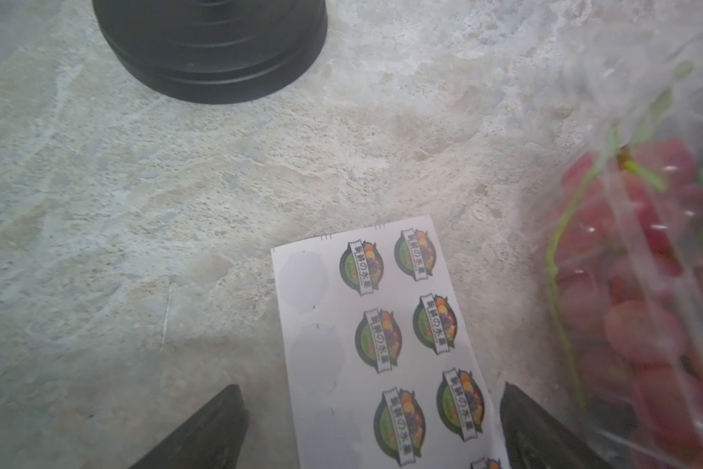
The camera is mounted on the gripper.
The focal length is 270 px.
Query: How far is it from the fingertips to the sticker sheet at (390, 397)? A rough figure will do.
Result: 10 mm
